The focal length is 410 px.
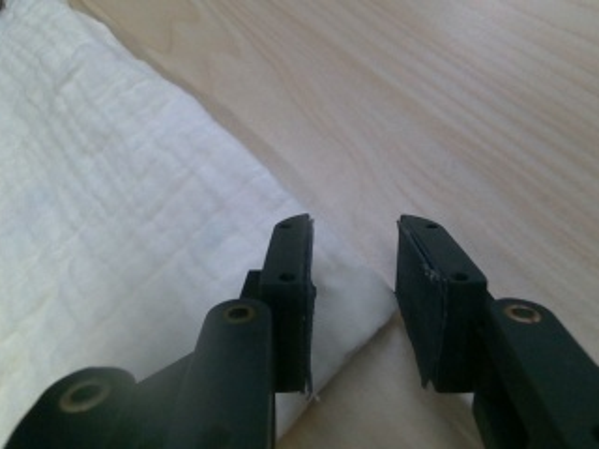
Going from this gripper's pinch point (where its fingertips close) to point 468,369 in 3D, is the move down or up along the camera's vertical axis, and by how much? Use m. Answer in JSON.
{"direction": "down", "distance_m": 0.018}

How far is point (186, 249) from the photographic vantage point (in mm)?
113

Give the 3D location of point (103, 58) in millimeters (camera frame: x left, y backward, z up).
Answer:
(89, -188, 75)

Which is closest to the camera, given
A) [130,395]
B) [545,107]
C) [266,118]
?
[130,395]

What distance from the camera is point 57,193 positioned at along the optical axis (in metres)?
0.157

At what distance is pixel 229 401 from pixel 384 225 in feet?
0.280

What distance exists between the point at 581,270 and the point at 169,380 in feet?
0.349

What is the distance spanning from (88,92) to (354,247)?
0.135m

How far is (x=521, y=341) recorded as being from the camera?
0.058 meters

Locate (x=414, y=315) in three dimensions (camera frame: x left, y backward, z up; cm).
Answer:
(-2.4, -8.5, -1.9)

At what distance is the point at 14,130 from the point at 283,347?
0.569ft

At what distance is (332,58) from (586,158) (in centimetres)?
10.0

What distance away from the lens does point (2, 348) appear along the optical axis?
0.402 ft

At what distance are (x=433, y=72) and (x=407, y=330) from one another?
0.101m

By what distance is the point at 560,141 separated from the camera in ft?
0.412

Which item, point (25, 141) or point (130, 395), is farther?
point (25, 141)

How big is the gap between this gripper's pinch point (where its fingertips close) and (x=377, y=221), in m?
0.020

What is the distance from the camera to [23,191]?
163mm

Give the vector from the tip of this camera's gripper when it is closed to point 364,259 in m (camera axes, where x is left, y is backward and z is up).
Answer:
(-0.005, -0.007, -0.002)

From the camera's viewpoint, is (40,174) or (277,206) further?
(40,174)

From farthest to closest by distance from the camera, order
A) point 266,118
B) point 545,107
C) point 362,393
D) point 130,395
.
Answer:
point 266,118 → point 545,107 → point 362,393 → point 130,395

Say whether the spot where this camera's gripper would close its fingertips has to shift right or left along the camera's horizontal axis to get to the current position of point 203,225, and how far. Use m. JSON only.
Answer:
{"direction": "left", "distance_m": 0.042}

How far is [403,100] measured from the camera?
0.148 metres

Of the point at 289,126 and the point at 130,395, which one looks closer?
the point at 130,395

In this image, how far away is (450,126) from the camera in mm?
138

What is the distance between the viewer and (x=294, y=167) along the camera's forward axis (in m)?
0.144

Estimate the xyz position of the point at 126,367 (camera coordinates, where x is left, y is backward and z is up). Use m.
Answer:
(0.041, -0.099, -0.034)
